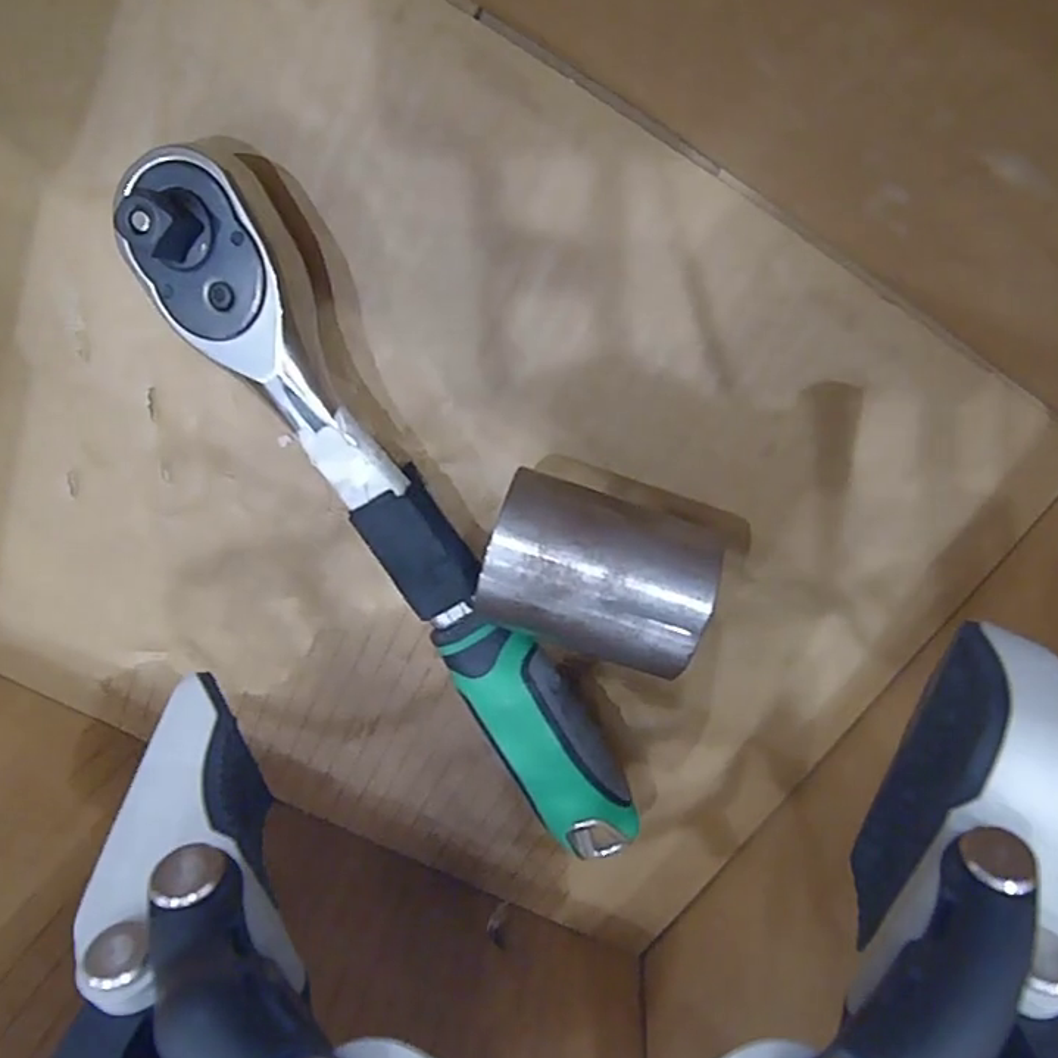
[request] Set the gripper width for the metal cylinder at (612, 581): how wide is it, in cm? Leave out the unit.
[reply] 3.7
[request] Checking: how far is the metal cylinder at (612, 581) from my camera right now, in cm? Leave out the unit.
[reply] 15.9
[request] How long is the metal cylinder at (612, 581) physically, in cm? Leave out the unit.
[reply] 5.2
